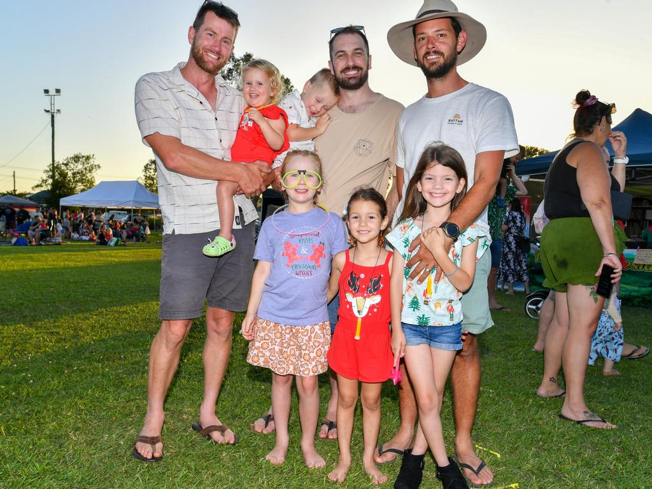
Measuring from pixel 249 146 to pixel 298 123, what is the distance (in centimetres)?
43

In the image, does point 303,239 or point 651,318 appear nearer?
point 303,239

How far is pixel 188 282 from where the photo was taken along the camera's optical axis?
10.8 feet

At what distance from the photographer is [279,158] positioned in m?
3.74

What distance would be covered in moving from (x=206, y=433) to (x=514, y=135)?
266cm

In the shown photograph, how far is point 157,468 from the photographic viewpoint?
304 cm

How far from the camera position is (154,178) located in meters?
64.6

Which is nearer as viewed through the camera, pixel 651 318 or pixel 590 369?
pixel 590 369

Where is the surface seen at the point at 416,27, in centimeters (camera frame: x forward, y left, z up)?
(327, -56, 134)

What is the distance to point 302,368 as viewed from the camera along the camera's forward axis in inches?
123

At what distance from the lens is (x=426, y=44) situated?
316 cm

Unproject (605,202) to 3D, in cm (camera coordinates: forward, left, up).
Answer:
(380, -201, 30)

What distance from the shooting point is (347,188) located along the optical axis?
11.9ft

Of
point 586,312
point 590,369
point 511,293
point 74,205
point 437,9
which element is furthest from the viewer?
point 74,205

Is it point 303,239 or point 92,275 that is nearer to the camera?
point 303,239

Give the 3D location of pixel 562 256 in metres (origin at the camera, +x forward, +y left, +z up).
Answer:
(4.06, -1.82, -0.09)

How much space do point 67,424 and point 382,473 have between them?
2152mm

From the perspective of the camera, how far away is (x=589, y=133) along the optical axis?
165 inches

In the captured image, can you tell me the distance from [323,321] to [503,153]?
144 centimetres

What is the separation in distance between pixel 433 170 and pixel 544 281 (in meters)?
1.83

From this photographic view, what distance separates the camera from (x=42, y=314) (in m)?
7.52

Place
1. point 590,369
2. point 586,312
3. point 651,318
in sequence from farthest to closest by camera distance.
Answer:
point 651,318
point 590,369
point 586,312

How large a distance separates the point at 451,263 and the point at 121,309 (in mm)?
6636
